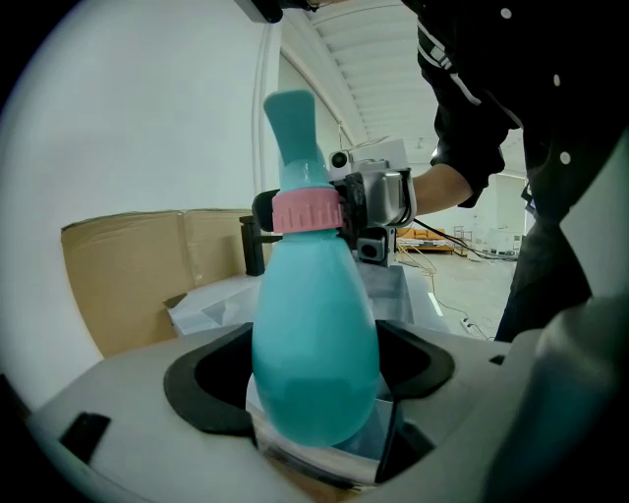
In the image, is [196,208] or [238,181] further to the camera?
[238,181]

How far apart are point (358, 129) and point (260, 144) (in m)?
2.916

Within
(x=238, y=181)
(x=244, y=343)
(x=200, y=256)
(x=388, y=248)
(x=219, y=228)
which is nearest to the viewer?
(x=244, y=343)

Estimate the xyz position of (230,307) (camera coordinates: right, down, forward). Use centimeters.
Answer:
(-17.8, 12.0, 27.5)

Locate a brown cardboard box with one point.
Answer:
(129, 280)

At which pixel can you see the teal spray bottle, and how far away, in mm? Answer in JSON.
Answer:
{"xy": [314, 335], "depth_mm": 63}

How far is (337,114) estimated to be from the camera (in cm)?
179.7

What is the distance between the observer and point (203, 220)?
35.1 centimetres

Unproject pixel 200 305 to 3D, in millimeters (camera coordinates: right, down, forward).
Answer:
(-233, 112, 245)

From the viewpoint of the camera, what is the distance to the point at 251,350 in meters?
0.076

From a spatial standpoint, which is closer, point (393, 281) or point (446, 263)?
point (393, 281)

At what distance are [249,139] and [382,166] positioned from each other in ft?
1.998

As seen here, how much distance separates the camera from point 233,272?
17.03 inches

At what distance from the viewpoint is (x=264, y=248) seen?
1.598 ft

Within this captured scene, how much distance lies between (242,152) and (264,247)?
0.371m

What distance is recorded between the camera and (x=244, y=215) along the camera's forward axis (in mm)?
471

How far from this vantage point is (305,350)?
0.201 ft

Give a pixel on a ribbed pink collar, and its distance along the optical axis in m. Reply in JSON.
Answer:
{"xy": [307, 211], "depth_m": 0.072}

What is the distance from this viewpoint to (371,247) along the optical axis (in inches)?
6.12

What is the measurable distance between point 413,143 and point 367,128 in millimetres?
1199
